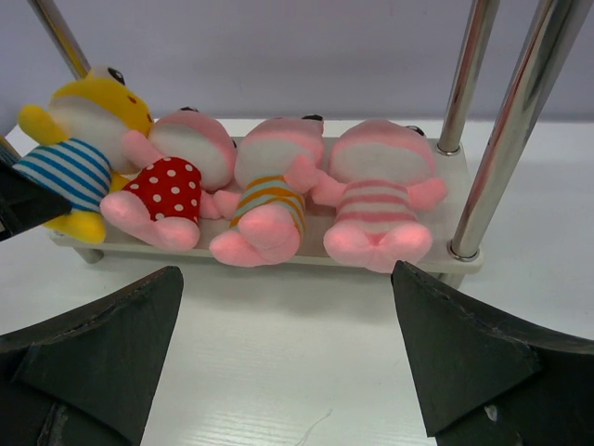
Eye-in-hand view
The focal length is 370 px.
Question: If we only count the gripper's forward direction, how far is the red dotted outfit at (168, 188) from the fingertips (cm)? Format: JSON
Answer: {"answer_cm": 19.5}

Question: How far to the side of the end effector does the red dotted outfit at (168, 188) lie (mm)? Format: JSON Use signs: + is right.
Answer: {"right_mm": -130}

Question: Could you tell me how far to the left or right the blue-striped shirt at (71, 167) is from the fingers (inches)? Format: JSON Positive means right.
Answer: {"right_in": -8.5}

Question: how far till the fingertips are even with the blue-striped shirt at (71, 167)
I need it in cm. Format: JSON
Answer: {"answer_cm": 19.1}

